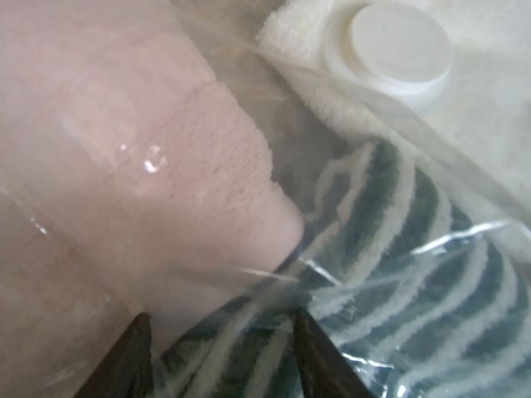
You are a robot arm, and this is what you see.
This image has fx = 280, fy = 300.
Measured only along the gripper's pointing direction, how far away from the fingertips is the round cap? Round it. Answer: 2 inches
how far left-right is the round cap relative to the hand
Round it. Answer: right: 3 inches
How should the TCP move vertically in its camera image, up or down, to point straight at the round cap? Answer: up
